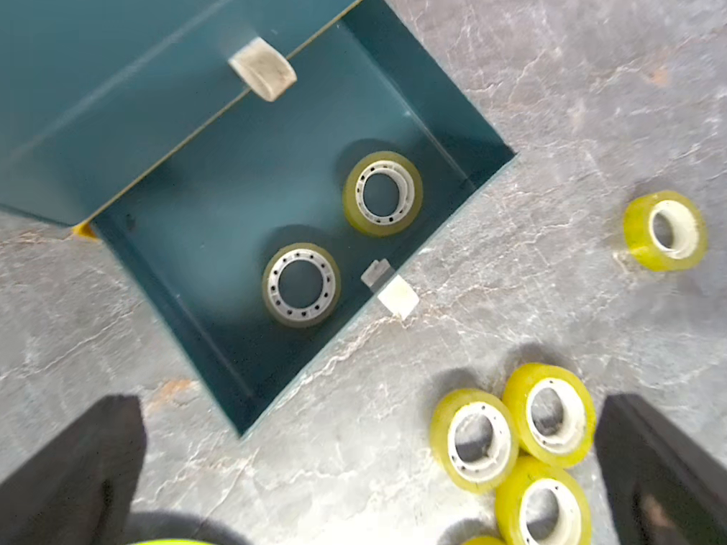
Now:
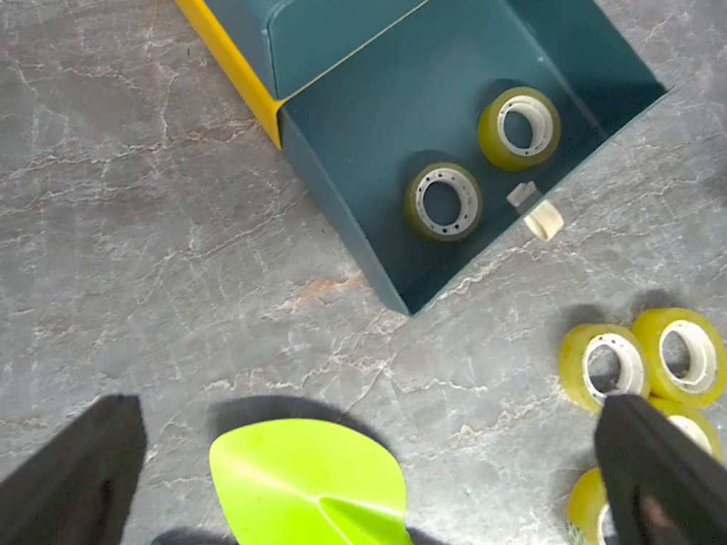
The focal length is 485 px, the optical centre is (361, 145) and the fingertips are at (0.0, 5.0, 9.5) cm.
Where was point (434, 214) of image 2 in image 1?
[292, 297]
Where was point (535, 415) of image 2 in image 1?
[406, 494]
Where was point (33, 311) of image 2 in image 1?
out of view
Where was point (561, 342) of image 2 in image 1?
[432, 413]
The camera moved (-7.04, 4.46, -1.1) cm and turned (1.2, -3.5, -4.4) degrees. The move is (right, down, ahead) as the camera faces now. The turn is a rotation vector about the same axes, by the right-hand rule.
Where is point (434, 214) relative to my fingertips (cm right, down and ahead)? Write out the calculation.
Same point in image 1: (292, 297)
Lens distortion: small
Without the rotation = (292, 297) rotated by (-1.2, 3.5, 4.4) degrees = (310, 302)
Shift in x = 310 - 434 = -124 px
Pixels from centre = 310 - 361 = -51 px
Depth = (focal length * move right - pixels from centre * move ahead) / shift = (485 * (-7.04) - (-51) * (-1.1)) / (-124) = (-3414.4 - 56.1) / (-124) = -3470.5 / (-124) = 28.0 cm
Right of the camera: about 4.2 cm
Down from the camera: about 3.7 cm
Offset = (right, down, depth) - fingertips = (4.2, 3.7, 28.0) - (0.0, 5.0, 9.5) = (4.2, -1.3, 18.5) cm
Would closing now pinch that exact spot? no
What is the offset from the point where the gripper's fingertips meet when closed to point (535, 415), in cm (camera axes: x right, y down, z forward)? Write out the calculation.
Same point in image 1: (406, 494)
Lens distortion: small
Without the rotation = (406, 494) rotated by (-1.2, 3.5, 4.4) degrees = (409, 515)
Shift in x = 409 - 535 = -126 px
Pixels from centre = 409 - 361 = 48 px
Depth = (focal length * move right - pixels from centre * move ahead) / shift = (485 * (-7.04) - 48 * (-1.1)) / (-126) = (-3414.4 - (-52.8)) / (-126) = -3361.6 / (-126) = 26.7 cm
Right of the camera: about 9.6 cm
Down from the camera: about 13.9 cm
Offset = (right, down, depth) - fingertips = (9.6, 13.9, 26.7) - (0.0, 5.0, 9.5) = (9.6, 8.9, 17.2) cm
Would closing now pinch that exact spot? no
